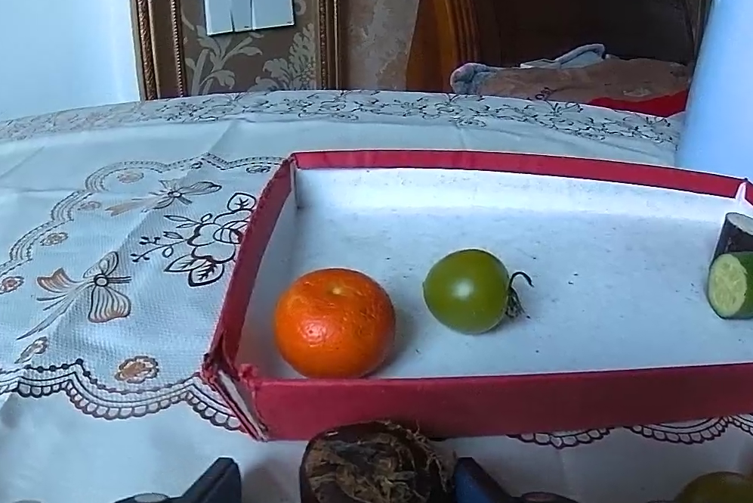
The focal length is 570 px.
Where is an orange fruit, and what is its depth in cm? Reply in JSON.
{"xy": [336, 321], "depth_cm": 19.1}
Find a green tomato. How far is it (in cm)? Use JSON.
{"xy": [466, 287], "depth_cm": 21.8}
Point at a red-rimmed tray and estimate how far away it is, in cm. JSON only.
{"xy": [617, 338], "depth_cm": 23.0}
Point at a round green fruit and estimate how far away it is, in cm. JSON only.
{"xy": [730, 501], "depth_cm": 12.5}
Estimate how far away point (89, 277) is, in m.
0.269
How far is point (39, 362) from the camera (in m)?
0.218
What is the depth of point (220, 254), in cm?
29.6
